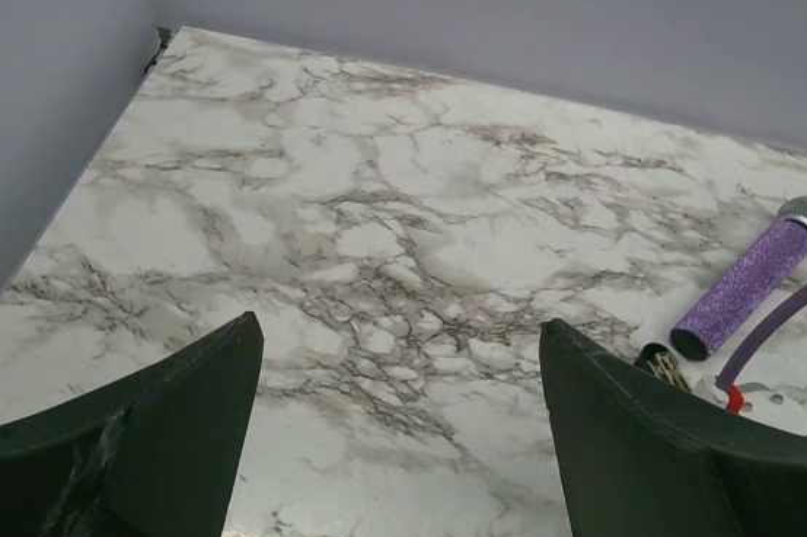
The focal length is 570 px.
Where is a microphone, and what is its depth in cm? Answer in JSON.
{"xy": [806, 220], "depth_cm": 53.9}
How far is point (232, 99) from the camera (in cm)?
59.0
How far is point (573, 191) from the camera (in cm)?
57.9
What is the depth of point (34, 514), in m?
0.06
